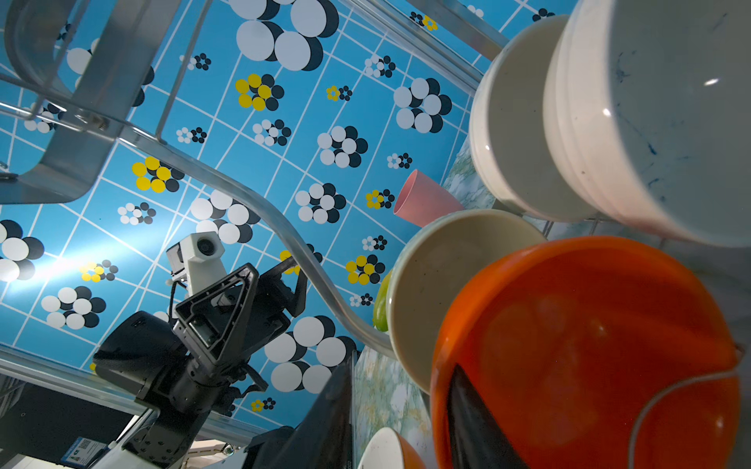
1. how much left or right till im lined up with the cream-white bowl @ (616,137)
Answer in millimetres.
71 to the right
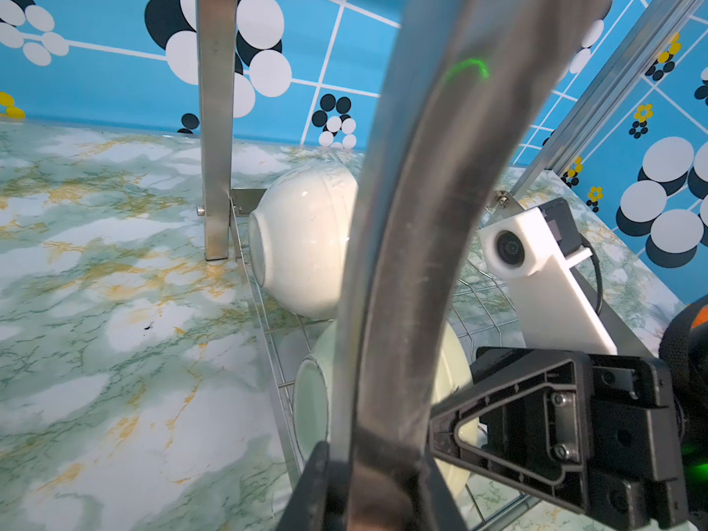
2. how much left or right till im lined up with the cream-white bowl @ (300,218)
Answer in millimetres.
41 to the left
